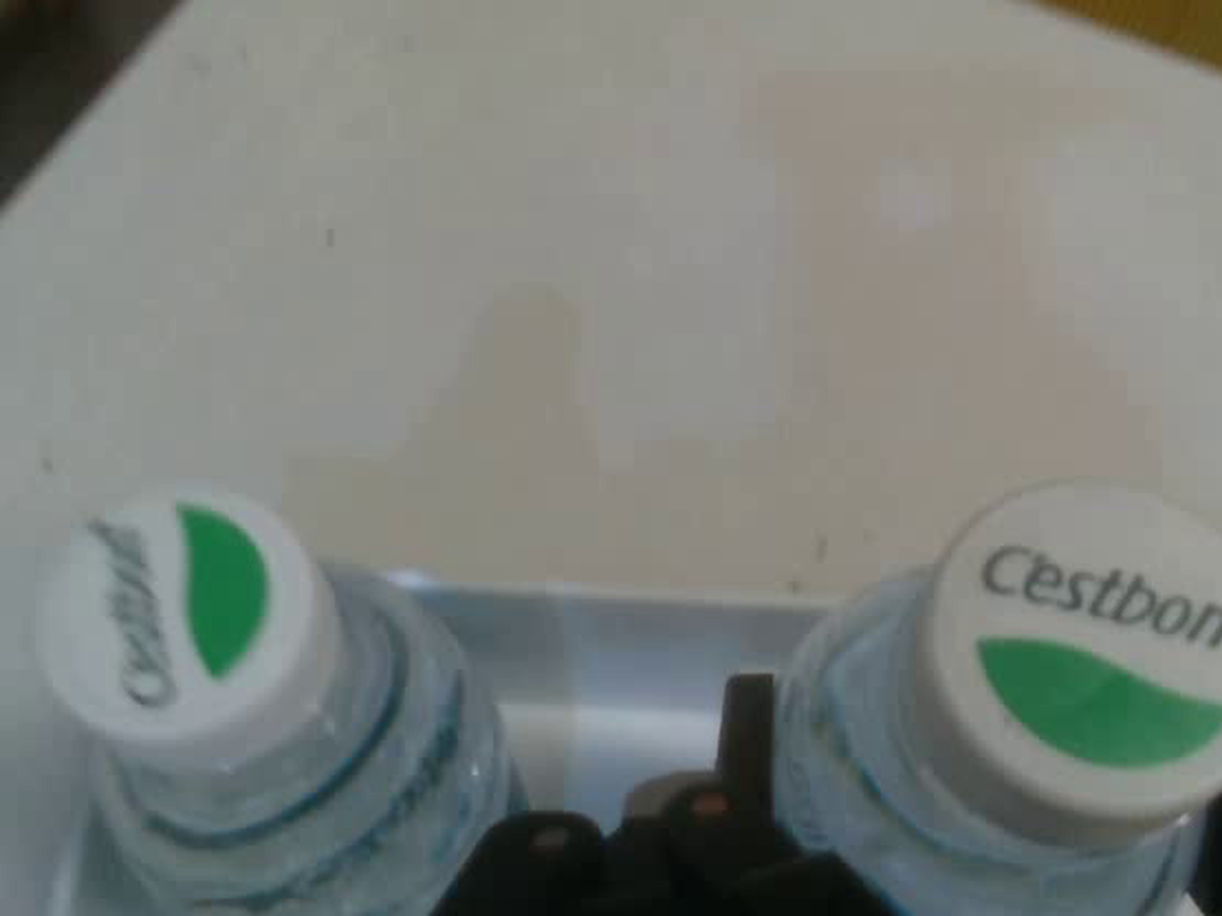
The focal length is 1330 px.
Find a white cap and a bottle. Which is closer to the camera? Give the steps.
White cap: pixel (188, 615), depth ≈ 15.3 cm
Bottle: pixel (1040, 773), depth ≈ 11.7 cm
Comparison: 11.7 < 15.3
Closer to the camera: bottle
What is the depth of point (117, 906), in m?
0.27
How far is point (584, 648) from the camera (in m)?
0.31
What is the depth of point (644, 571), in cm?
36.5
